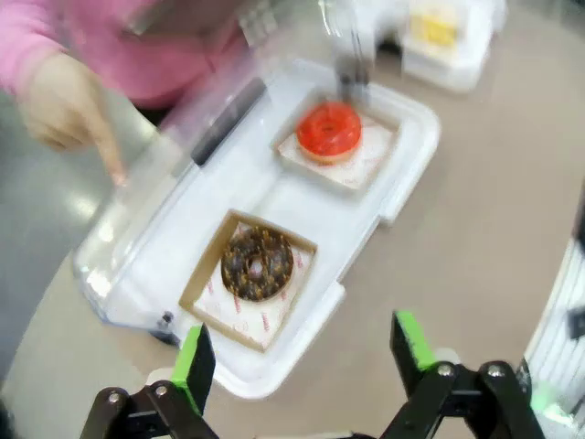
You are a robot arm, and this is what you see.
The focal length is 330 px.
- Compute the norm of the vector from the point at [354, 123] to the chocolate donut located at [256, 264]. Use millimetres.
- Close to 233 mm.
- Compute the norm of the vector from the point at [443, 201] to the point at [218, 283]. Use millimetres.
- Close to 320 mm.
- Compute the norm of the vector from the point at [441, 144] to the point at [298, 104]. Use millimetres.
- Close to 227 mm.
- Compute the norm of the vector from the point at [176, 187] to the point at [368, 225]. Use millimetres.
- Close to 236 mm.
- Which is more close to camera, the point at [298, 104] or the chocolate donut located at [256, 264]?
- The chocolate donut located at [256, 264].
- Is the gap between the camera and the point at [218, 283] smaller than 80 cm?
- yes
